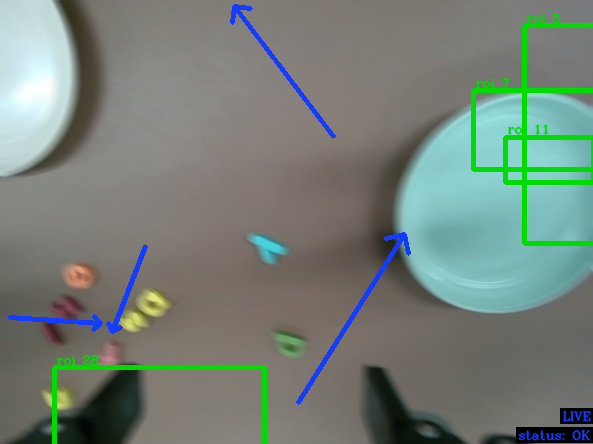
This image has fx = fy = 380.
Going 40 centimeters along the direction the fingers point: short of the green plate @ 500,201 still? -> No
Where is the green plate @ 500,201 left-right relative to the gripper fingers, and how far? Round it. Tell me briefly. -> Around 22 centimeters to the right.
